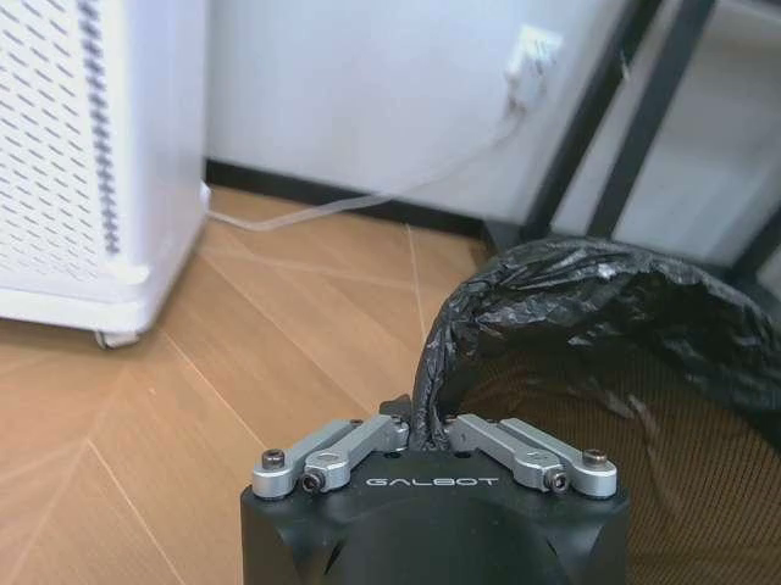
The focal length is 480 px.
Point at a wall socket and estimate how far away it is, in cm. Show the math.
Location: (535, 51)
Edges: (510, 59), (548, 74)
Size in pixels = √((548 - 510)² + (74 - 59)²) = 41 px
Real size ≈ 7.5 cm
Distance = focal length × real size / size in pixels = 480 × 7.5 / 41 = 87.8 cm
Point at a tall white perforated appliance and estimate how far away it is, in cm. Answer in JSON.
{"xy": [104, 198], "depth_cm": 45.8}
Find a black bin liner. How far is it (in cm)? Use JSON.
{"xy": [608, 344], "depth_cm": 25.4}
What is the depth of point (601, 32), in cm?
85.0
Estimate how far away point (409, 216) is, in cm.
105.2
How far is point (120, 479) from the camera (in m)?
0.480
